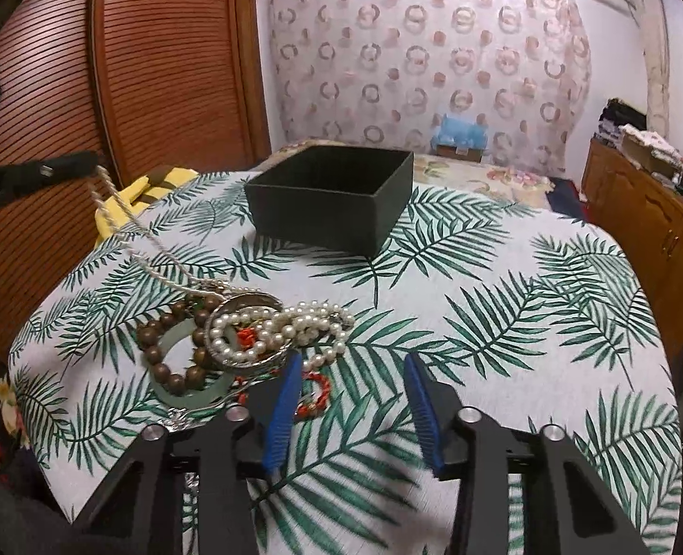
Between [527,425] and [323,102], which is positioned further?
[323,102]

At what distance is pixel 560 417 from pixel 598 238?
0.25 meters

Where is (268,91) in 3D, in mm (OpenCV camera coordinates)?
(-593, -1490, 1945)

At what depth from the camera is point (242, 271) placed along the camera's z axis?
0.803 ft

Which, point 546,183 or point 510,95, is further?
point 510,95

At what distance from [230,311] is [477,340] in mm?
163

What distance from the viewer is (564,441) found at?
0.06 metres

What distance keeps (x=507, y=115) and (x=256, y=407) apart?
7.070 ft

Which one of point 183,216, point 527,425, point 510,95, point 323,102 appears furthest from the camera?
point 323,102

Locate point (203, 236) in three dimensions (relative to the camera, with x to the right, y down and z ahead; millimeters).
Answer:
(-155, -47, 301)

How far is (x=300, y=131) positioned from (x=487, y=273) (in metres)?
2.31

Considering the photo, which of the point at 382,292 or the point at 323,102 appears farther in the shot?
the point at 323,102

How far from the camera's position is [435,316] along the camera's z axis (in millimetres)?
188

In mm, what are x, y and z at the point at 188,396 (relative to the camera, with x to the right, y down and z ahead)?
(-95, 72, 151)

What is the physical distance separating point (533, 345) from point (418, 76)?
205.6 cm

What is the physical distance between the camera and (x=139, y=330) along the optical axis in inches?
6.48

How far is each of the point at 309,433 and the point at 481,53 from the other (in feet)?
7.10

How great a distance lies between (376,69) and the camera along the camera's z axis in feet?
5.40

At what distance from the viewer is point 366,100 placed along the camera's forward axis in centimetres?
181.8

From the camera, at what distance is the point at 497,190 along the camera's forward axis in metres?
1.00

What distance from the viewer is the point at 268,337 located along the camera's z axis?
0.550ft

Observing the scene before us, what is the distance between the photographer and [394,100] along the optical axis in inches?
69.25

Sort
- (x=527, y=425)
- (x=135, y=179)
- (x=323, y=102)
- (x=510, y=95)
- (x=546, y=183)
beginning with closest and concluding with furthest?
(x=527, y=425), (x=135, y=179), (x=546, y=183), (x=510, y=95), (x=323, y=102)
